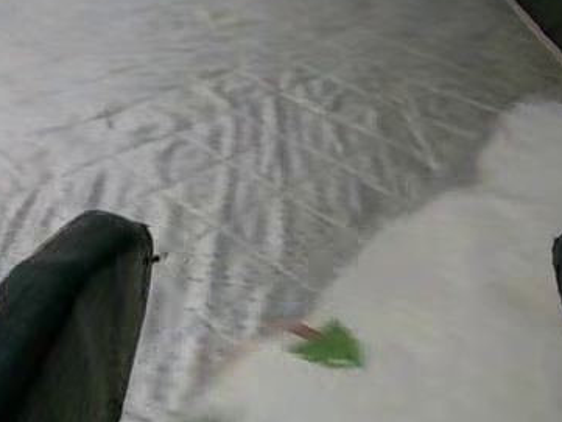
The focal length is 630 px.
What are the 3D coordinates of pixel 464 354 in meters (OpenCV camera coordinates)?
(0.109, 0.085, 0.374)

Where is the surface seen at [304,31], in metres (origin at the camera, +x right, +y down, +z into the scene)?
(0.042, -0.315, 1.112)

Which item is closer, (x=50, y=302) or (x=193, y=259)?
(x=50, y=302)

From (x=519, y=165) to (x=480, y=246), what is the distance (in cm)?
13.4

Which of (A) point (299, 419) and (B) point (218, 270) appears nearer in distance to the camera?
(A) point (299, 419)

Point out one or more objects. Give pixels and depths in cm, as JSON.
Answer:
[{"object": "small green scrap", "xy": [327, 348], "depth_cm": 39.7}]

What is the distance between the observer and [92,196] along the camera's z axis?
28.63 inches

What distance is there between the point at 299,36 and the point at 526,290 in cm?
78.6

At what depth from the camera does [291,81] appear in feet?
3.16

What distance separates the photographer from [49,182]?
29.40 inches

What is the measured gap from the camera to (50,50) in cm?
101.8

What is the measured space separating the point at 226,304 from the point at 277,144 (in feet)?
0.95

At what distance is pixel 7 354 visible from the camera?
6.4cm

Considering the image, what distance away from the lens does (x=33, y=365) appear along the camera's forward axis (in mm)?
64

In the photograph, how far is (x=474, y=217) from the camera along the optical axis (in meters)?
0.47

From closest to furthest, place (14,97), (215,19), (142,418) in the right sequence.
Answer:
1. (142,418)
2. (14,97)
3. (215,19)

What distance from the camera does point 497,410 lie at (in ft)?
1.14
